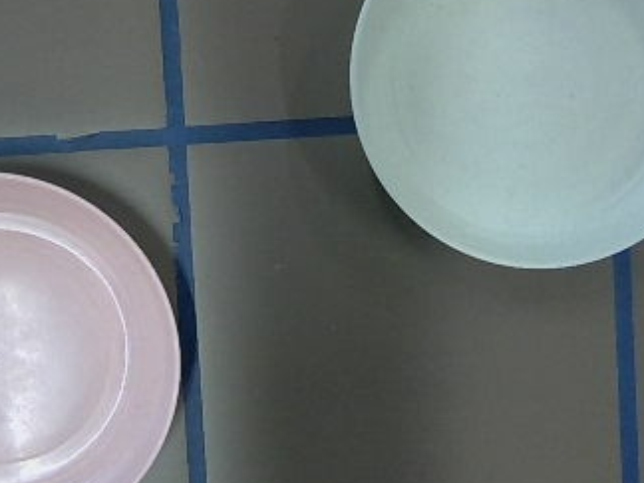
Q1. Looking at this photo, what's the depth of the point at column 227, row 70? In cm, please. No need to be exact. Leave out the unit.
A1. 49

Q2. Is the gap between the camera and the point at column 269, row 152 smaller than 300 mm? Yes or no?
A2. No

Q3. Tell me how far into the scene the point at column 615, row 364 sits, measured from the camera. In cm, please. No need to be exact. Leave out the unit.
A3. 53

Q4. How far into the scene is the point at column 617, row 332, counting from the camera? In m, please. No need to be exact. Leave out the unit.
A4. 0.53

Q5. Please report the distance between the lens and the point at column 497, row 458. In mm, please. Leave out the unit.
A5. 531

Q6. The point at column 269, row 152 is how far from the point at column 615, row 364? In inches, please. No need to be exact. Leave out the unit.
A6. 9

